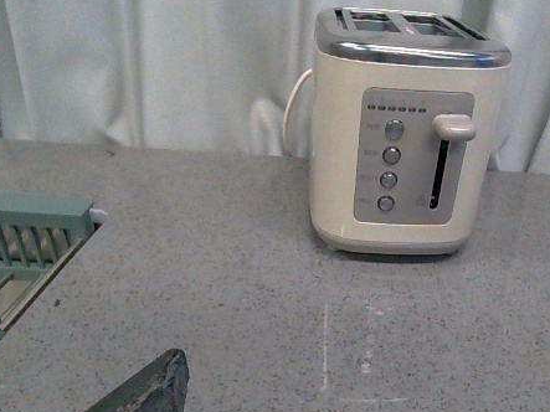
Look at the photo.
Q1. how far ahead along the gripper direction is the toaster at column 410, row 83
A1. 31.7 cm from the fingertips.

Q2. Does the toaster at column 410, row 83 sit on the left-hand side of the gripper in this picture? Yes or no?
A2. No

